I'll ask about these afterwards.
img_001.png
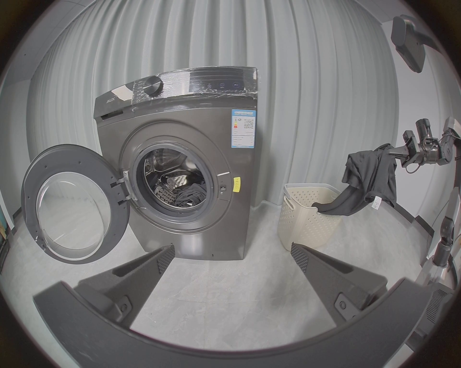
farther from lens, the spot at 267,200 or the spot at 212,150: the spot at 267,200
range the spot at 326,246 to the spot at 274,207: 54.9cm
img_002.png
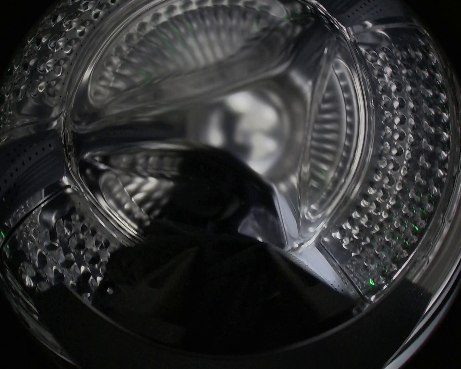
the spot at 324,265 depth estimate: 16.4cm
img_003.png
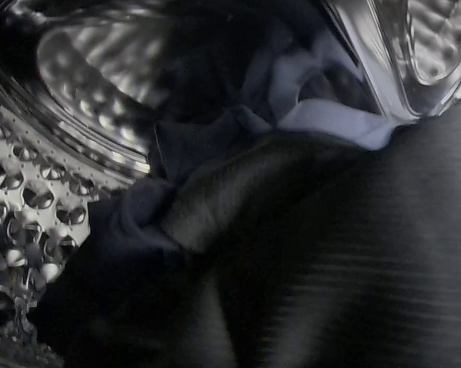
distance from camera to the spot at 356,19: 16.0cm
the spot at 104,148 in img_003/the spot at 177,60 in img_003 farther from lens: the spot at 104,148 in img_003
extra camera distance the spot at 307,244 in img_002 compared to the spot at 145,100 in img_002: 12.9cm
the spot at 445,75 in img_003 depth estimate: 20.9cm
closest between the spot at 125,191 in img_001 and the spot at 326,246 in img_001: the spot at 125,191 in img_001
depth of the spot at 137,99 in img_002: 8.7cm
